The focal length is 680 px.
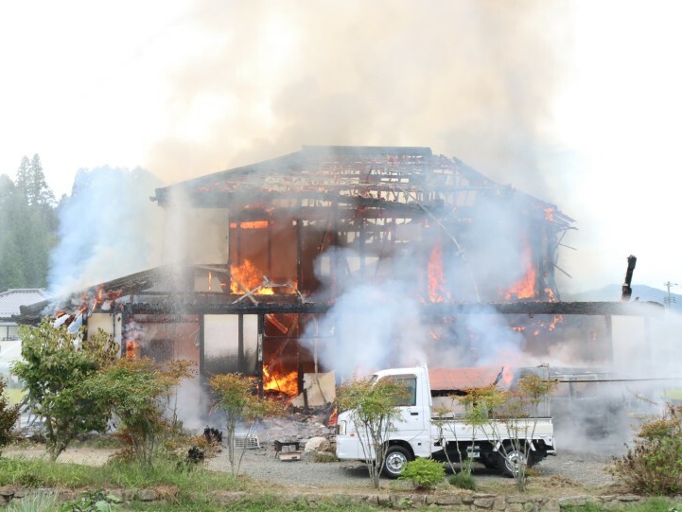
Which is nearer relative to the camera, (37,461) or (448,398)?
(37,461)

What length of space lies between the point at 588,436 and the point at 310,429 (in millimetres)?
8049

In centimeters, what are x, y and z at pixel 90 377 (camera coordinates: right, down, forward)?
(-459, 222, 1239)

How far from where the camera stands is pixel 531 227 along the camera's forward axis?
29.6 meters

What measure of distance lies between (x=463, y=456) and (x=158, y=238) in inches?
879

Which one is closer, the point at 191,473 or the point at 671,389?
the point at 191,473

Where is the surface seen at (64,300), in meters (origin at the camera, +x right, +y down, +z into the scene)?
(-9.35, 1.50, 22.91)

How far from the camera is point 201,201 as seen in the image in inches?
1103

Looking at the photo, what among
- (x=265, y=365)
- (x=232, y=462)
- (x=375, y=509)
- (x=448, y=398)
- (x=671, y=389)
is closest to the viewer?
(x=375, y=509)

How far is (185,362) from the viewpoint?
42.3 ft

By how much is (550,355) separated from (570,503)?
1698 centimetres

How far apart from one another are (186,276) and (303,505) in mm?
16411

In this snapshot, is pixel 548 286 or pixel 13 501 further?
pixel 548 286

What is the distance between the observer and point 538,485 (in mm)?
12057

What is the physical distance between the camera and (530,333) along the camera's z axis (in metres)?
26.7

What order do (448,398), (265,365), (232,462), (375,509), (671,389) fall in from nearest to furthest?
(375,509), (232,462), (448,398), (671,389), (265,365)

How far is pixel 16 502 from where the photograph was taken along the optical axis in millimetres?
10281

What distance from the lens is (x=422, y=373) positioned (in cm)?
1394

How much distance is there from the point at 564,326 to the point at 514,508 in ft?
58.9

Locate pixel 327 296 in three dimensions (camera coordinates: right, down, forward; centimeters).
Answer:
(-55, 168, 2798)

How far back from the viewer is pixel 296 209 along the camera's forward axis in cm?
2796

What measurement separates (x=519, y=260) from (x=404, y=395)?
17.5m

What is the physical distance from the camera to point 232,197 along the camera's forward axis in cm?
2801
